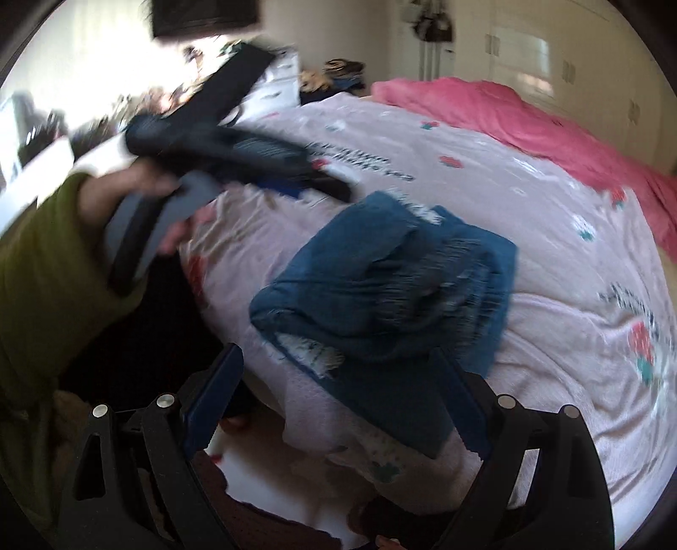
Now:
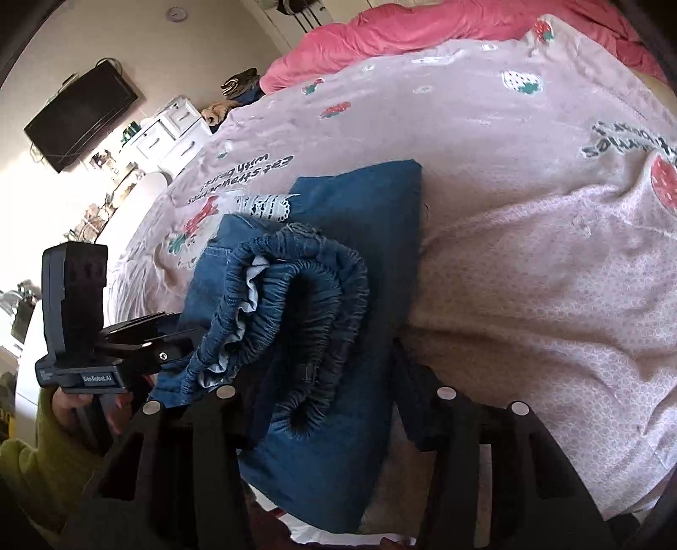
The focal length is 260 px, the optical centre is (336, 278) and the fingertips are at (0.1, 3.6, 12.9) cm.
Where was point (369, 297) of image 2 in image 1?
[491, 313]
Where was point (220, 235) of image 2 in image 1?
[384, 207]
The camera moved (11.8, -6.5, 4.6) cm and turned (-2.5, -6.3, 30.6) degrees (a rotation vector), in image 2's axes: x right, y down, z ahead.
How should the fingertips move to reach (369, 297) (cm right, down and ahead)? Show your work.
In image 1: (491, 313)
Lens distortion: too large to triangulate
Estimated depth ≈ 12.3 cm
Right of the camera = (x − centre x) × depth ÷ focal length = (369 − 336) × 12.3 ÷ 260 = 1.6 cm
Down from the camera = (y − centre y) × depth ÷ focal length = (297 − 278) × 12.3 ÷ 260 = 0.9 cm
Offset = (right, down, depth) − fingertips = (1.6, 0.9, 12.3) − (0.1, 3.6, 12.9) = (1.5, -2.7, -0.6) cm
Would closing now pinch that exact spot? no
